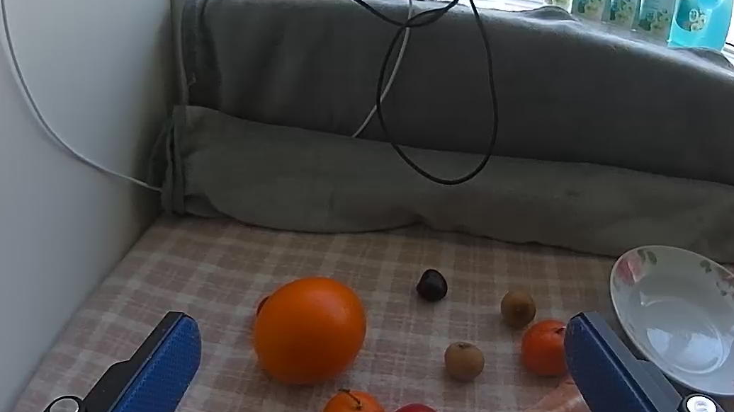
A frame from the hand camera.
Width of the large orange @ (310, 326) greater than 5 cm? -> Yes.
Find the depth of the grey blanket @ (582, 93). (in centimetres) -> 38 cm from the camera.
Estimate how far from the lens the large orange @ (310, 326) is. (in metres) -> Its depth is about 0.24 m.
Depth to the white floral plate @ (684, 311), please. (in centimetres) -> Maybe 32 cm.
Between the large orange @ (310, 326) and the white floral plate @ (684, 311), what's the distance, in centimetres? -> I'd say 33 cm.
